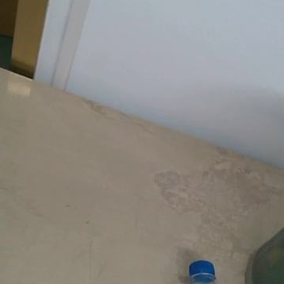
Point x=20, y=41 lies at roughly 55.1 centimeters from the camera.
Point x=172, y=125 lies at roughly 65.4 centimeters from the camera.
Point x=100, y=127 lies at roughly 55.2 centimeters from the camera.
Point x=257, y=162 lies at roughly 67.2 centimeters from the camera.
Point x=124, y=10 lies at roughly 51.4 centimeters from the camera.
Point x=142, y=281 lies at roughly 38.2 centimeters from the camera.
